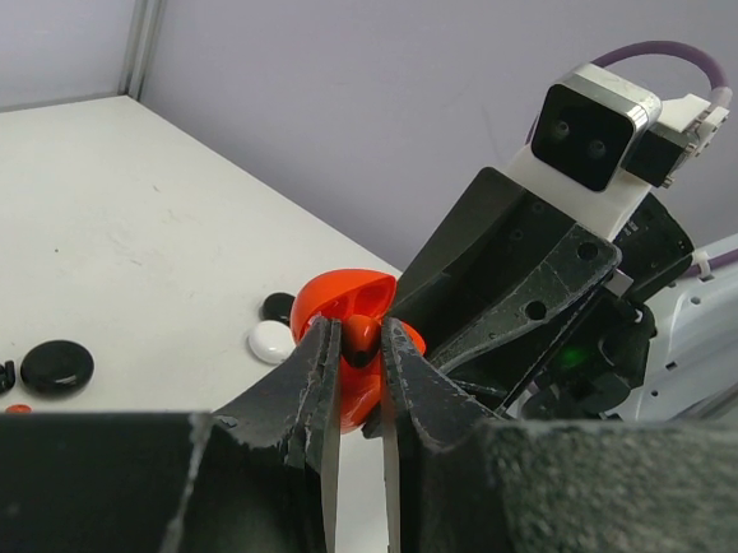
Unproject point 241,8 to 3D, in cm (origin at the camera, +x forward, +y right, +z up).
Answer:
(71.1, -18.5, 38.9)

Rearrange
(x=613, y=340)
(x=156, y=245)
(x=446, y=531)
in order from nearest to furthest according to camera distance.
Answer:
(x=446, y=531)
(x=613, y=340)
(x=156, y=245)

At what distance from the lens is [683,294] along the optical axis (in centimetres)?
32.9

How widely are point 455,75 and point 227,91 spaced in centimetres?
35.5

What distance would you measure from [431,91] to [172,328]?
17.98 inches

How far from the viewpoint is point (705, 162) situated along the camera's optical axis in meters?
0.615

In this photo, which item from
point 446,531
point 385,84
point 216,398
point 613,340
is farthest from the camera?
point 385,84

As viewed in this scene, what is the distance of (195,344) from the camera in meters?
0.475

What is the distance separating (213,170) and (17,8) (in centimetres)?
29.2

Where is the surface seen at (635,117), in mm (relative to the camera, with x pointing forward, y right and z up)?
(195, 104, 62)

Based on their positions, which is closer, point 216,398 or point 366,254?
point 216,398

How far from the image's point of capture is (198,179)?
692 millimetres

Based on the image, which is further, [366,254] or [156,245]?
[366,254]

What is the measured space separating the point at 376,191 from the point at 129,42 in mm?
453

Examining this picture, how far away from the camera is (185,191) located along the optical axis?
0.657m

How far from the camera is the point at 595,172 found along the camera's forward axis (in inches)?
8.55

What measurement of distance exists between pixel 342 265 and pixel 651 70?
0.450 metres

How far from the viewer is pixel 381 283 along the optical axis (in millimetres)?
170

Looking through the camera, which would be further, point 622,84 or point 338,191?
point 338,191

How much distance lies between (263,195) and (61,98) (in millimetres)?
322

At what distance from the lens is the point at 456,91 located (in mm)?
670

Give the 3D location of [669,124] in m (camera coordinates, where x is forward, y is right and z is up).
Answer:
(0.205, 0.124, 0.063)

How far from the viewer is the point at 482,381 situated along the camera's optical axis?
20.7 centimetres
